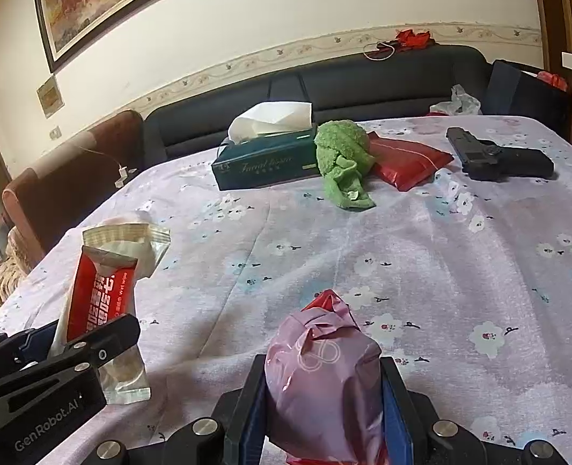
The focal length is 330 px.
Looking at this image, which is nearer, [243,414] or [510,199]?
[243,414]

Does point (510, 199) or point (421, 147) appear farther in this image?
point (421, 147)

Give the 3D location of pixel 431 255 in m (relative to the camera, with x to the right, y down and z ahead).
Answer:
(0.110, 0.016, 0.232)

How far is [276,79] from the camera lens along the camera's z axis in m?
1.441

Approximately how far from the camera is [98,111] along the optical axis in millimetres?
1994

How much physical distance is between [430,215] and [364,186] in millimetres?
100

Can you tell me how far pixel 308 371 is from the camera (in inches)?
3.64

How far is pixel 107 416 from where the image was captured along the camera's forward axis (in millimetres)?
180

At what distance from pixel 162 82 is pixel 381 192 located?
74.93 inches

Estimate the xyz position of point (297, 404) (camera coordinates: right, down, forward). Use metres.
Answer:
(0.003, 0.051, 0.089)

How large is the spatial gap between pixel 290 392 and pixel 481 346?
0.129m

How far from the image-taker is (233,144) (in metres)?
0.460

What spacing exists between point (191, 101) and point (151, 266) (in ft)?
5.480

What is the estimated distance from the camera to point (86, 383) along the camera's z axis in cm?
9.9

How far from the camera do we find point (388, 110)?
1268mm

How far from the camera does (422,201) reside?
0.983 ft

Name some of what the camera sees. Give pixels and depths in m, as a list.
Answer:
- scrunched pink plastic bag (328, 392): 0.088 m
- flat red pouch (408, 158): 0.359 m
- green towel (346, 161): 0.351 m
- wet-wipe packet (105, 295): 0.176 m
- dark green tissue box (266, 164): 0.419 m

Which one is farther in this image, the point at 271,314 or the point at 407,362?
the point at 271,314
